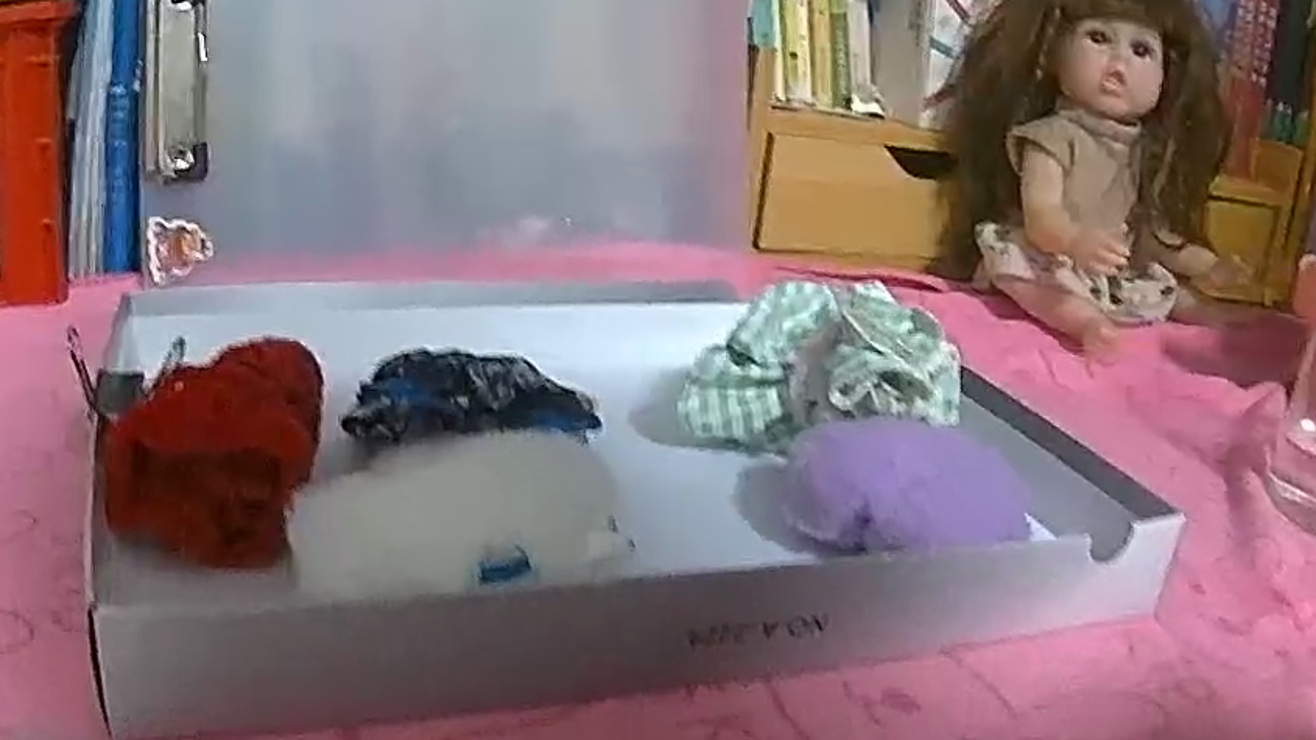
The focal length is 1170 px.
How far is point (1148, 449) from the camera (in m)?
0.468
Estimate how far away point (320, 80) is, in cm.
53.1
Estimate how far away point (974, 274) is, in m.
0.678
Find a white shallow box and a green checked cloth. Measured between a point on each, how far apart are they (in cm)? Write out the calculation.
White shallow box: at (720, 597), depth ≈ 26.6 cm
Green checked cloth: at (807, 351), depth ≈ 38.3 cm
Difference across the image ≈ 8.6 cm
Depth difference = 38.3 - 26.6 = 11.7 cm
Straight-line distance = sqrt(difference across the image^2 + depth difference^2) = sqrt(8.6^2 + 11.7^2) = 14.5 cm
